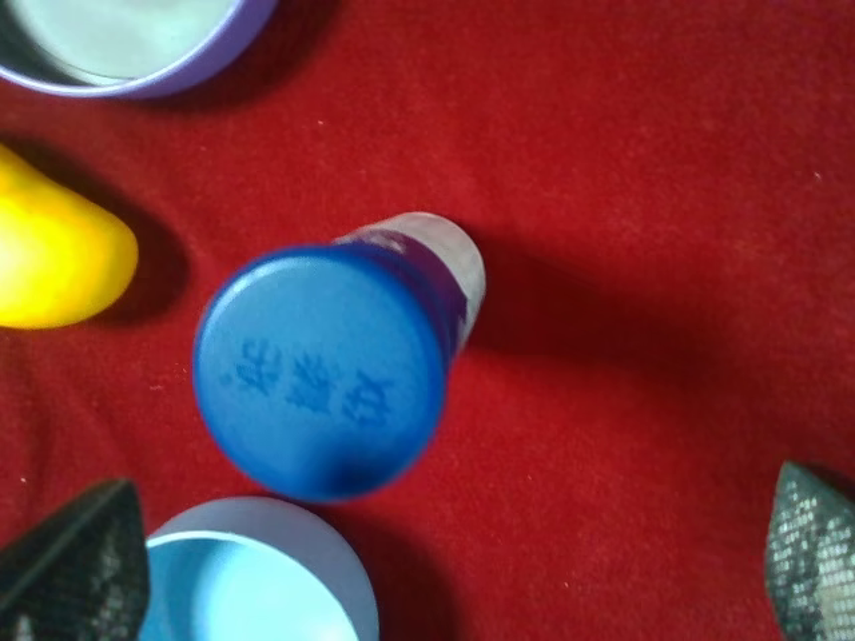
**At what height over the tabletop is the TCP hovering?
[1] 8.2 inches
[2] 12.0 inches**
1

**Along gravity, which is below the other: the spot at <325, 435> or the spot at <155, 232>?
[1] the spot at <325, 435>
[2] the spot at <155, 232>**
2

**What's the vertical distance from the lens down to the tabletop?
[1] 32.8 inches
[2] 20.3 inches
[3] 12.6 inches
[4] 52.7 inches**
3

